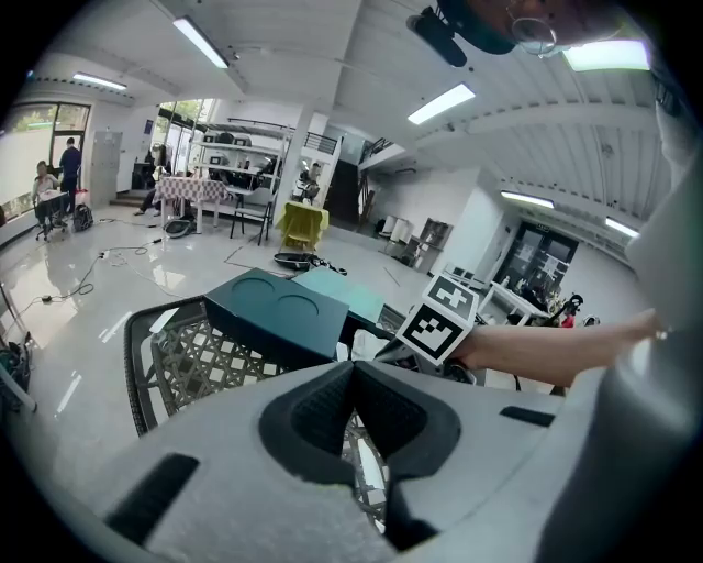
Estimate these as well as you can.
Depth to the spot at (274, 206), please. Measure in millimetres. 3235 millimetres
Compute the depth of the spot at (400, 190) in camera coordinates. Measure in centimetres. 535.3 centimetres
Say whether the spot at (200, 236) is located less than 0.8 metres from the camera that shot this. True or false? False
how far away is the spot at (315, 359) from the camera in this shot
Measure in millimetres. 221 millimetres
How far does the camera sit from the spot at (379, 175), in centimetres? 653.4 centimetres
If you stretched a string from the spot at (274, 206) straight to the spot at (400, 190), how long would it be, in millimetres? 4310 millimetres
